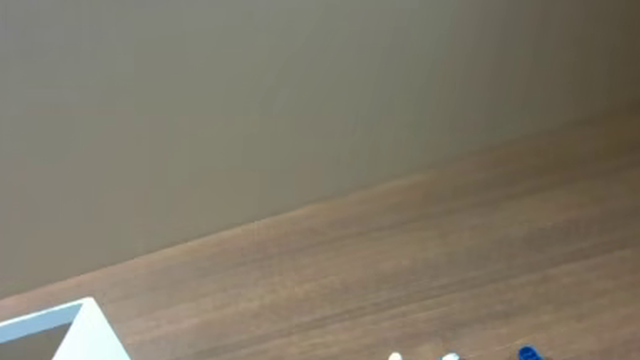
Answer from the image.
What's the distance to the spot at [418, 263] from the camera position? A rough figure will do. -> about 0.45m
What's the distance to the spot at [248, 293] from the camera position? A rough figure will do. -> about 0.49m
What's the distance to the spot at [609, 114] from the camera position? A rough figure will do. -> about 0.60m
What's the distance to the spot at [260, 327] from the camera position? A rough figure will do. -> about 0.44m
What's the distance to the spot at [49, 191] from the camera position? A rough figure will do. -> about 0.61m
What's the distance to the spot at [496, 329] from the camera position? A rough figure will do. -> about 0.35m
